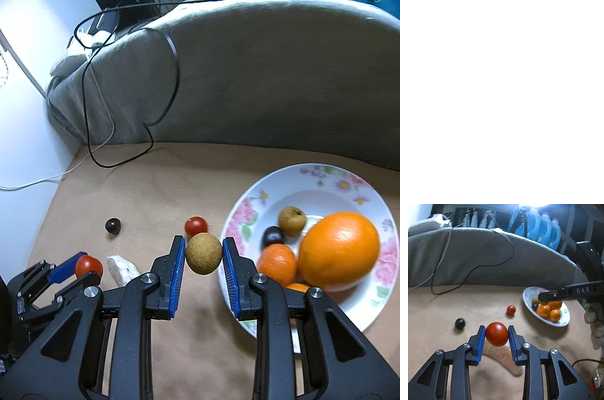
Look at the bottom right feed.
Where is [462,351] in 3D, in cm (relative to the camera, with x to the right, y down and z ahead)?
(-3.5, 4.2, 6.2)

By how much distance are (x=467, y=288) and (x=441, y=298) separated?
9.0 centimetres

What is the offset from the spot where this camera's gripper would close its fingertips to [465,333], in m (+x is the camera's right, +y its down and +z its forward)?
(-0.066, 0.026, 0.036)

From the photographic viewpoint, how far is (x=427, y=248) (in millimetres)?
158

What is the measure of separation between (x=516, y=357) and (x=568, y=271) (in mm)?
483

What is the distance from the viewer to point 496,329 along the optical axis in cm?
10.7

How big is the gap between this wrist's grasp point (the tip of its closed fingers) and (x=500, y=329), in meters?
0.022

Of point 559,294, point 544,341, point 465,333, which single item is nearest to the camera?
point 559,294

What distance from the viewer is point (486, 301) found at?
10.01 inches

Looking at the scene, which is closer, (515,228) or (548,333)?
(548,333)

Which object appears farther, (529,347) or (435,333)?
(435,333)

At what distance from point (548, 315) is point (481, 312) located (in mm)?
181

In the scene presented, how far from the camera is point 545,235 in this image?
0.452 meters

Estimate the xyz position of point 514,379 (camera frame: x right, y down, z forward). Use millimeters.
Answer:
(19, 132, 117)

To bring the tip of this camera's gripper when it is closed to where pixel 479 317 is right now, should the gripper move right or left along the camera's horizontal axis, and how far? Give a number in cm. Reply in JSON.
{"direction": "left", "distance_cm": 4.6}

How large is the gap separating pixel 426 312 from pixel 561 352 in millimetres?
347

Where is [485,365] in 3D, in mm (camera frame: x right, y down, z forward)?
(-33, 107, 129)

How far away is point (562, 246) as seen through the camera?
1.058m

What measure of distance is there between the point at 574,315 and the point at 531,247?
12.53 inches

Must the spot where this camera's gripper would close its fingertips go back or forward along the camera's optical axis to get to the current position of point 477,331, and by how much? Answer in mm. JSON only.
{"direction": "forward", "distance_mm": 48}

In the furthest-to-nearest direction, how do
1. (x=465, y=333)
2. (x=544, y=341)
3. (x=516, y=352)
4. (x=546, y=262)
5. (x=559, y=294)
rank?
(x=546, y=262) > (x=544, y=341) > (x=465, y=333) > (x=559, y=294) > (x=516, y=352)

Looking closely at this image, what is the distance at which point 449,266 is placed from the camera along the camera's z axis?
0.229m

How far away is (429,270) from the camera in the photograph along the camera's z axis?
20.8 cm

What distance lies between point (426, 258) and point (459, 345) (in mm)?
264

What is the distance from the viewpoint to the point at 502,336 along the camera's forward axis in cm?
10.6

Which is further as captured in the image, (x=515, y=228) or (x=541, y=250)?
(x=515, y=228)

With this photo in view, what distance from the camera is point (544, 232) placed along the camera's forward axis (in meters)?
0.448
